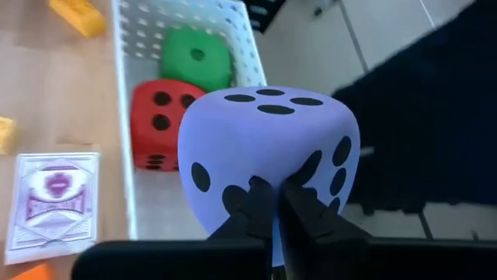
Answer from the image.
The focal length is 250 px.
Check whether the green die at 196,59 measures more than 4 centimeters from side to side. Yes.
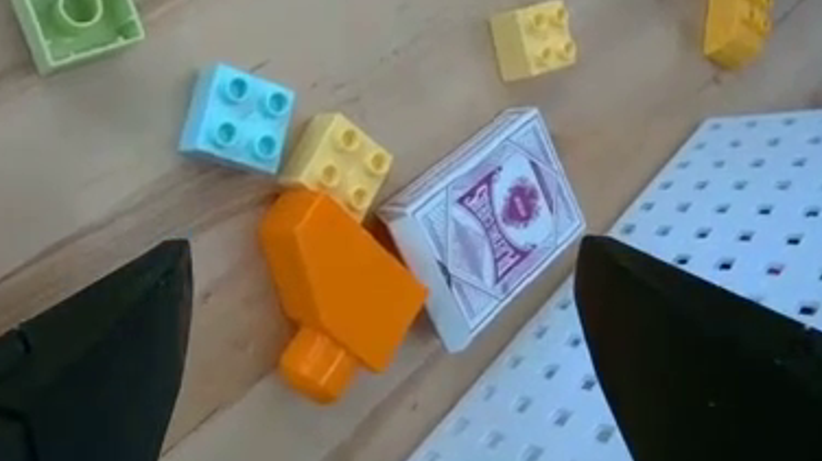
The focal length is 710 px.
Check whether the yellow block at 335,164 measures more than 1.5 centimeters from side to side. Yes.
